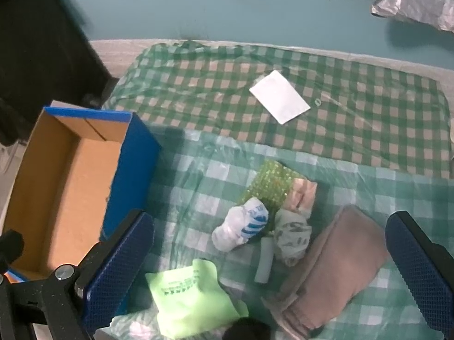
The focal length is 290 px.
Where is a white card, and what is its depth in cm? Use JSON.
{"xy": [279, 96], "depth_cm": 89.9}
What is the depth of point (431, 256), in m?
0.075
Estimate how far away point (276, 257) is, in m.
0.379
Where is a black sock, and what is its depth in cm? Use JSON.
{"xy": [245, 338], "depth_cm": 29.4}
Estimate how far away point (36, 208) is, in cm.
38.0
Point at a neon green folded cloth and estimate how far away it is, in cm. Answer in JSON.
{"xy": [189, 298], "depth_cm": 33.2}
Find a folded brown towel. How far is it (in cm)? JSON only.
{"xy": [334, 273], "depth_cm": 33.6}
